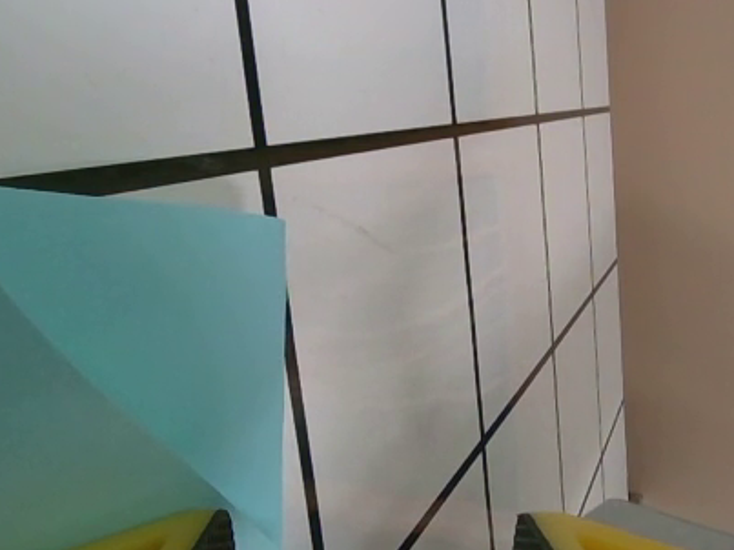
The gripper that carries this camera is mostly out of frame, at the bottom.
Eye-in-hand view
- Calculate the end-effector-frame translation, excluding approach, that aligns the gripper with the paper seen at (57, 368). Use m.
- 0.040 metres left; 0.023 metres up.
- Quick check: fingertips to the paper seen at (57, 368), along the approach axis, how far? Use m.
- 0.006 metres.
